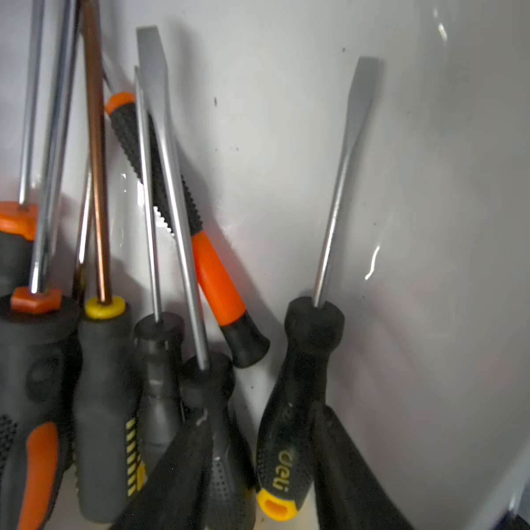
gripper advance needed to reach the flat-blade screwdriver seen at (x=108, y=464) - 0.3 in
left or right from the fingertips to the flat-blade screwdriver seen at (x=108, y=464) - Left
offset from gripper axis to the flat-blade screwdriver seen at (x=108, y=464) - Left: 2.3 in, down: 1.2 in
